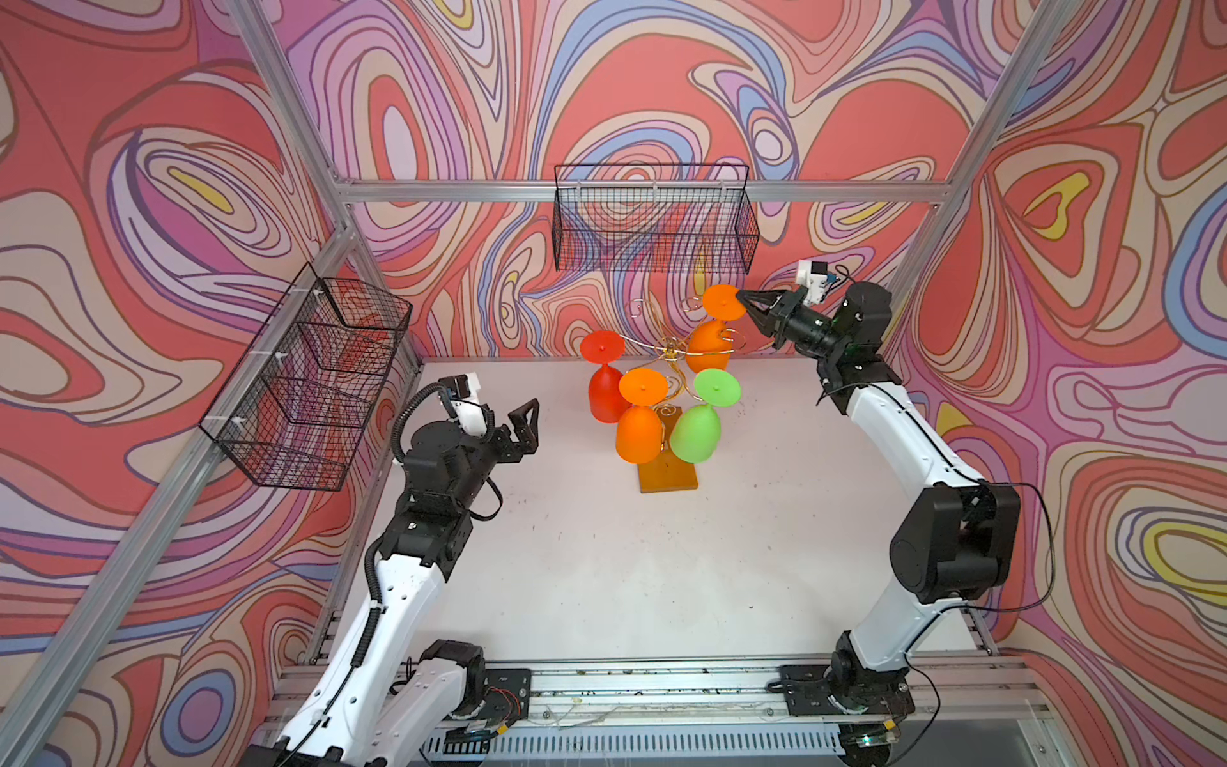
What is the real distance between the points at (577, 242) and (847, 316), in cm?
61.8
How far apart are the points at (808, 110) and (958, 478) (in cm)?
71.2
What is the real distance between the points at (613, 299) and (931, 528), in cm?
84.9
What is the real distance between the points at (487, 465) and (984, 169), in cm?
104.0
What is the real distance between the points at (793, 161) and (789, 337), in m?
0.423
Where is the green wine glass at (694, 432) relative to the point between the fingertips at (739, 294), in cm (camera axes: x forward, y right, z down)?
1.5, -7.2, 23.2
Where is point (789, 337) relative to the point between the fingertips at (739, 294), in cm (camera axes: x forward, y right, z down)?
-4.9, 6.6, 8.0
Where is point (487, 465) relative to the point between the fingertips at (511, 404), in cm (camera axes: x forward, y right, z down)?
-10.6, -0.8, 8.2
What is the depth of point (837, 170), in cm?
93.5
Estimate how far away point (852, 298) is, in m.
0.637
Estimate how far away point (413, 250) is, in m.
1.033
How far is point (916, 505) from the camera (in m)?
0.499
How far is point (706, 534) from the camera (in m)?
0.935
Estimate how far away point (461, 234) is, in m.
1.017
